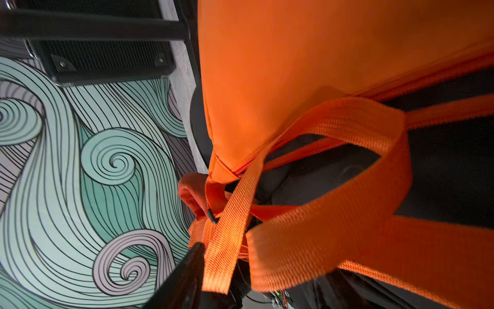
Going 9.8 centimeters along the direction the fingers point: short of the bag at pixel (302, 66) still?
no
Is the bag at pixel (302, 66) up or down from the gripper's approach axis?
up
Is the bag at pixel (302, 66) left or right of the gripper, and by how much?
right 2.8 centimeters
